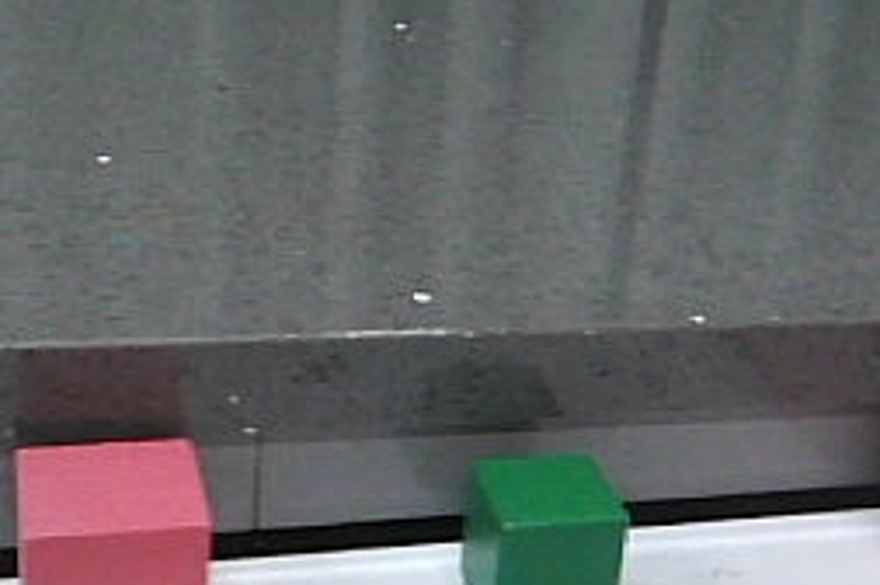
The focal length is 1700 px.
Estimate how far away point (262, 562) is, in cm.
65.5
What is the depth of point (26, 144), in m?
0.766
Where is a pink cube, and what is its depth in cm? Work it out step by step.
Pixel: (113, 517)
Opposite edges: (23, 569), (207, 556)
Span in pixels = sqrt((207 - 23)^2 + (569 - 556)^2) = 184 px
Physical span: about 5.8 cm
Depth = focal length * physical span / span in pixels = 1700 * 5.8 / 184 = 53.6 cm
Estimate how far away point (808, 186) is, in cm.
83.4
